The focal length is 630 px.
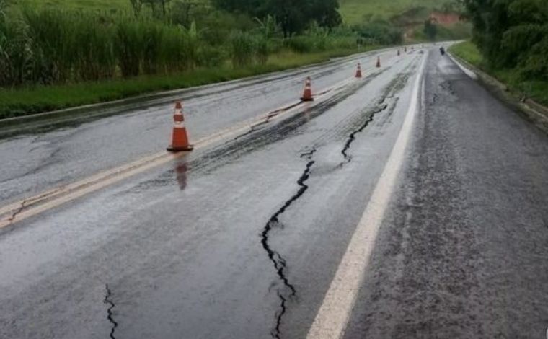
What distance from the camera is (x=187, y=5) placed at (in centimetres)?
5741

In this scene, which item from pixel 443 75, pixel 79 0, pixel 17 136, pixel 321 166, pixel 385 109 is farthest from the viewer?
pixel 79 0

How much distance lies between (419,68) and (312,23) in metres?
40.6

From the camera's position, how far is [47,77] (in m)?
18.4

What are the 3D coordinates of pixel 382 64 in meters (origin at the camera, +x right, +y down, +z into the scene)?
(7.15, -6.92, 41.22)

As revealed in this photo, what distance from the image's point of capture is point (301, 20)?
7125 cm

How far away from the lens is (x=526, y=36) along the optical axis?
21172 mm

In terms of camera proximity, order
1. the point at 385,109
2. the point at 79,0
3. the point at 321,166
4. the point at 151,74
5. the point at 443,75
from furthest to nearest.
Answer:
the point at 79,0 → the point at 443,75 → the point at 151,74 → the point at 385,109 → the point at 321,166

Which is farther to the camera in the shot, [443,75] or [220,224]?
[443,75]

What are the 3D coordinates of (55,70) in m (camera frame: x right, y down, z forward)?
(-6.49, -2.95, 18.59)

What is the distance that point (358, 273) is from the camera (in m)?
4.38

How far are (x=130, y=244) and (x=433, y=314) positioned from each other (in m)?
2.48

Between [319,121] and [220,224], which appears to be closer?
[220,224]

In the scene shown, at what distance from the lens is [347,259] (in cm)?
466

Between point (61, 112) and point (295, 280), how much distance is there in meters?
12.6

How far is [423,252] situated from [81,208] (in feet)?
10.8

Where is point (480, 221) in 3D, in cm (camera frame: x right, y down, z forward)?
(188, 47, 568)

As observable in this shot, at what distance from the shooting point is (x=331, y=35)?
245 feet

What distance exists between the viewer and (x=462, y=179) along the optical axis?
24.3 feet

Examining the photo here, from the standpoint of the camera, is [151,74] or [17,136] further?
[151,74]

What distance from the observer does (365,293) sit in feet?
13.3

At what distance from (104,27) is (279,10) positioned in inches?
1959

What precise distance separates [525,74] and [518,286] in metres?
18.3
